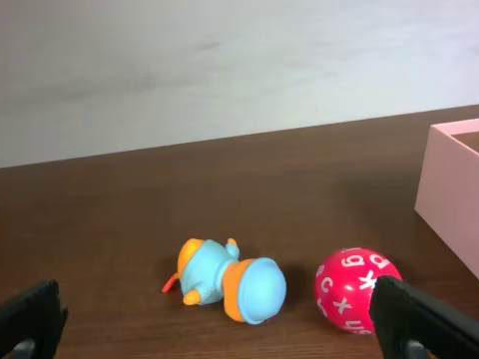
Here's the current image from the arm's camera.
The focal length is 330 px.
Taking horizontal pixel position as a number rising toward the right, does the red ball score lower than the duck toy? No
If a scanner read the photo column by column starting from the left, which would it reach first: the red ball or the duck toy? The duck toy
